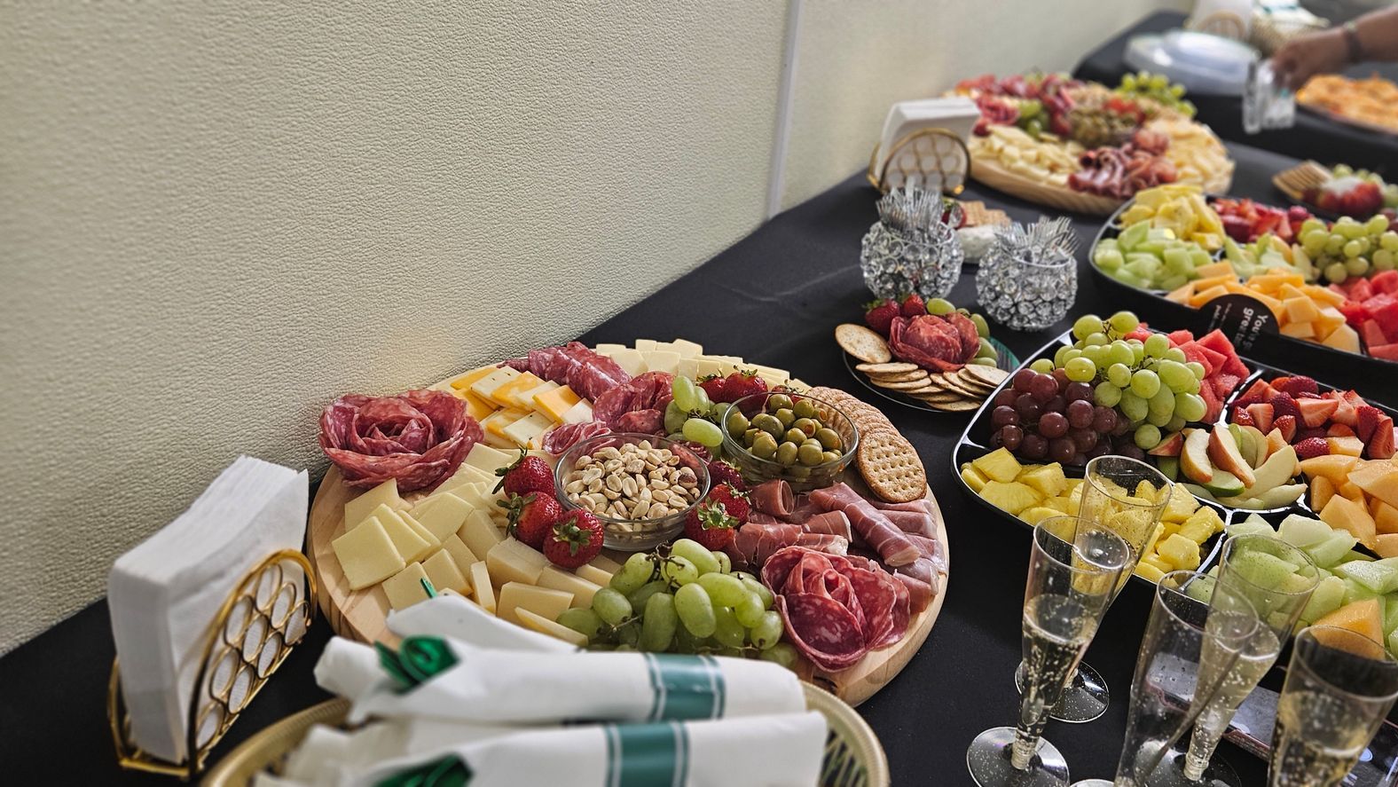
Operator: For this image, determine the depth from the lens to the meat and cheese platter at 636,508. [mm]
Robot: 906 millimeters
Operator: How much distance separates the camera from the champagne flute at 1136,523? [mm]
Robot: 873 millimeters
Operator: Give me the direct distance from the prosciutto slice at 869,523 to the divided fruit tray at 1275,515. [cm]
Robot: 31.4 centimeters
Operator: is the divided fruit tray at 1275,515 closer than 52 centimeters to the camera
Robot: No
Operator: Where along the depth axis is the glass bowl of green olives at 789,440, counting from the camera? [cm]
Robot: 100.0 centimeters
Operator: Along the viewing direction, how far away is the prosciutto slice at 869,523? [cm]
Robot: 96.2 centimeters
